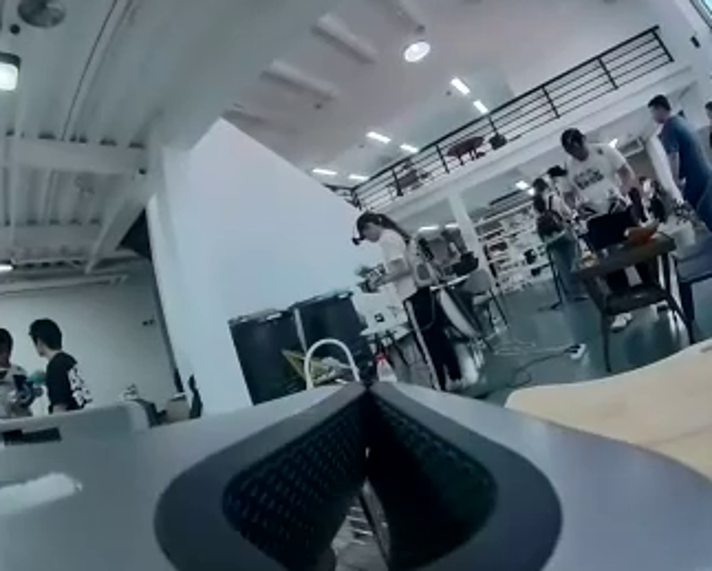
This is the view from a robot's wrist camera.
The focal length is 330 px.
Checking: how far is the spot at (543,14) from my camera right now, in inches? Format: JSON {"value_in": 178.7}
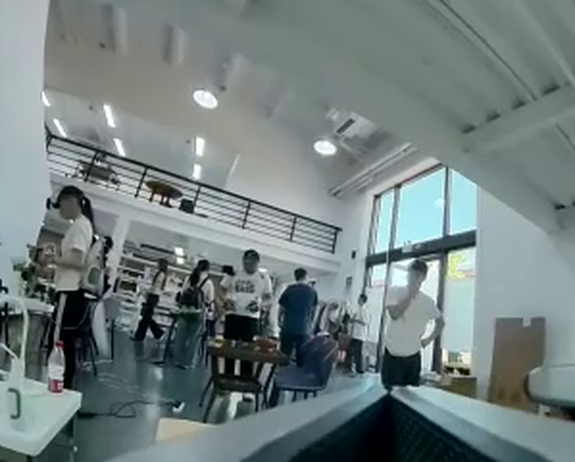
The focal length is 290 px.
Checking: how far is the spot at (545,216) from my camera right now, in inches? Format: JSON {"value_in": 92.4}
